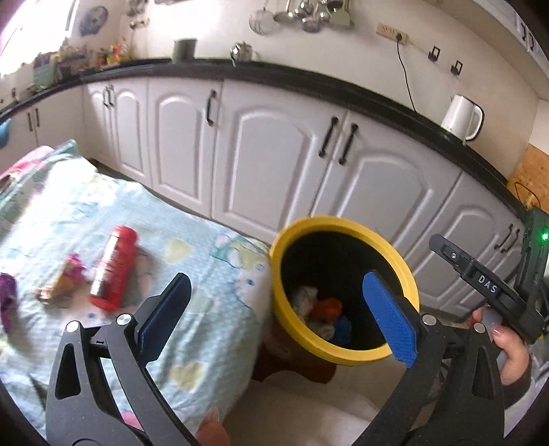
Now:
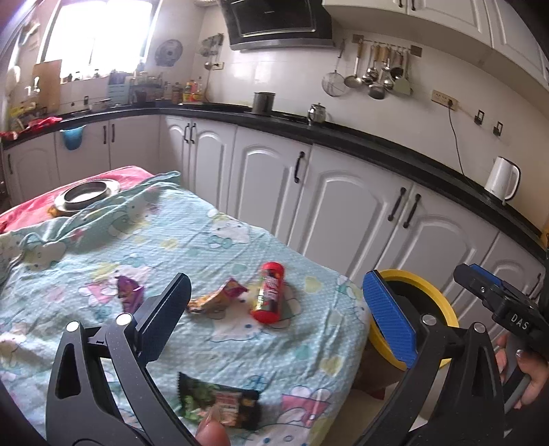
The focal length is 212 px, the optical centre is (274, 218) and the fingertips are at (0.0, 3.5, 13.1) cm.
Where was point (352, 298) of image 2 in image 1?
[234, 267]
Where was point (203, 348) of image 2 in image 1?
[53, 344]
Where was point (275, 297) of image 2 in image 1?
[109, 277]
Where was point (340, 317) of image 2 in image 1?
[207, 300]
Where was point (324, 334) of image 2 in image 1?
[178, 328]
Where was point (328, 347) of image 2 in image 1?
[182, 349]
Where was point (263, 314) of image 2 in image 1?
[97, 300]
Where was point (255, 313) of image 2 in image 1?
[92, 300]
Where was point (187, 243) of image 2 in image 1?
[57, 220]
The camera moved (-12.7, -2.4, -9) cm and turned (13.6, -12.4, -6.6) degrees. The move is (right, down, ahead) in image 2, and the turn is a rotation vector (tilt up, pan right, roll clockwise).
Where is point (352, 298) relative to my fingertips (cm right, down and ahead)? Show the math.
Same point in image 1: (234, 267)
Lens distortion: too large to triangulate
Depth by eye ≈ 30.0 cm
Right of the camera ≈ 12.2 cm
Down from the camera ≈ 12.7 cm
Offset = (right, down, depth) − fingertips = (12.2, 12.7, 30.0) − (0.0, 3.5, 13.1) = (12.2, 9.2, 16.9) cm
If I closed now, would that point be between the fingertips? no
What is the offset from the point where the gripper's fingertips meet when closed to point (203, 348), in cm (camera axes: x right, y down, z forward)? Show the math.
Same point in image 1: (53, 344)
Lens distortion: too large to triangulate
Depth by eye ≈ 19.0 cm
Right of the camera ≈ -7.7 cm
Down from the camera ≈ 14.2 cm
Offset = (right, down, depth) − fingertips = (-7.7, 14.2, 19.0) − (0.0, 3.5, 13.1) = (-7.7, 10.7, 5.9) cm
If I closed now, would that point be between the fingertips? no
